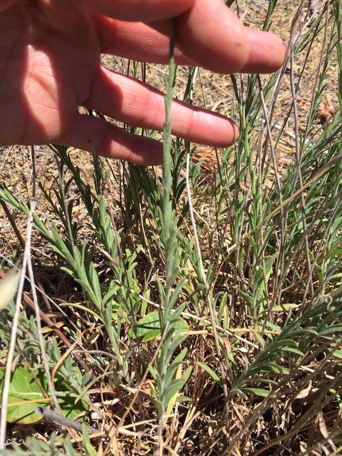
> Depth-wise, the spot at pixel (x=129, y=232) or the spot at pixel (x=191, y=29): which comes first?
Going with the spot at pixel (x=191, y=29).
> Can you estimate how far the spot at pixel (x=191, y=29) is from the broad green leaf at (x=154, y=327) in centimeters?
Best guess: 18.6 cm.
> How far does the camera sit from the broad green leaf at (x=154, y=327) in centimeters?
The broad green leaf at (x=154, y=327) sits about 39.5 cm away.
> Is the spot at pixel (x=272, y=353) nearer to the camera than the spot at pixel (x=150, y=38), or the other way round?
The nearer one is the spot at pixel (x=272, y=353).
> Say how far the spot at pixel (x=150, y=38) is from the spot at pixel (x=272, y=353). Answer in centimeters.
approx 22.6 cm
